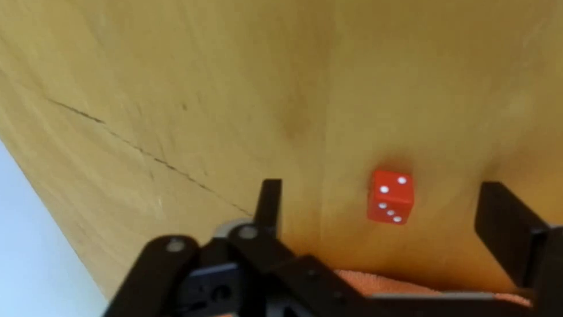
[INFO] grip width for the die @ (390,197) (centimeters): 1.7
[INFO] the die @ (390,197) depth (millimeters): 166
